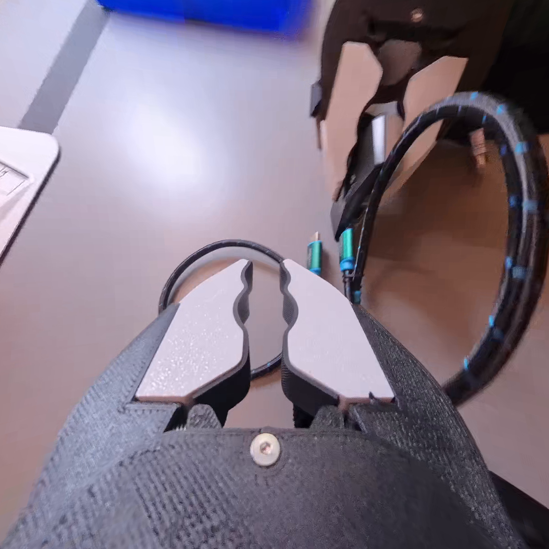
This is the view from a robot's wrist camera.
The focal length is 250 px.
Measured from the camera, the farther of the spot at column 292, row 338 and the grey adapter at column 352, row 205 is the grey adapter at column 352, row 205.
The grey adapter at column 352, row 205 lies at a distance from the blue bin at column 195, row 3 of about 359 mm.
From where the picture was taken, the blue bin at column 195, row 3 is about 320 mm away.
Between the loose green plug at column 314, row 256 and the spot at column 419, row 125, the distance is 117 mm.
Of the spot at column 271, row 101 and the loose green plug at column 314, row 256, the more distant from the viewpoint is the spot at column 271, row 101.
